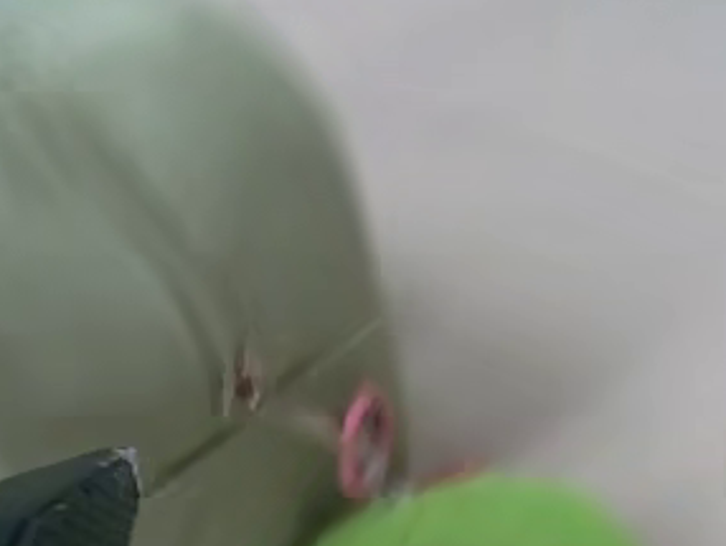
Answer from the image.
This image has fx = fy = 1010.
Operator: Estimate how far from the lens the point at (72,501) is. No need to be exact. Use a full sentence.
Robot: The estimated depth of the point at (72,501) from the camera is 8 cm.
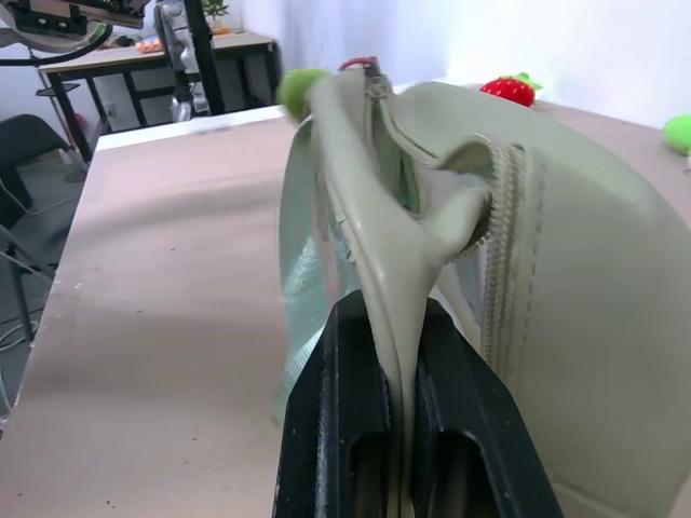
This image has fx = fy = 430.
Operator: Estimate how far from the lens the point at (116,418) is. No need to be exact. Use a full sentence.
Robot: The estimated depth of the point at (116,418) from the camera is 24 cm.
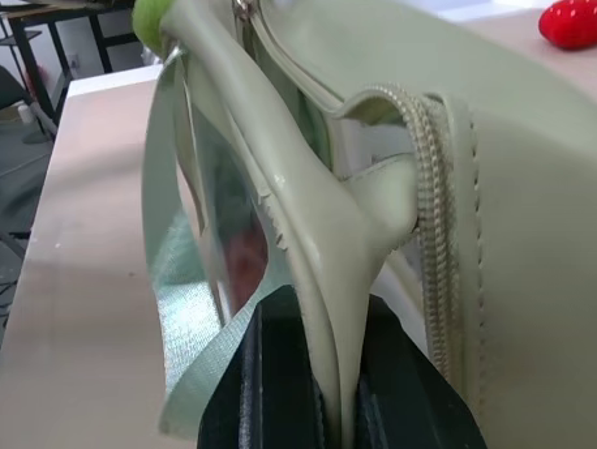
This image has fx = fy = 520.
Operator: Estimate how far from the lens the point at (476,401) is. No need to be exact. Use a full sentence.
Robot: The estimated depth of the point at (476,401) from the camera is 8 cm.
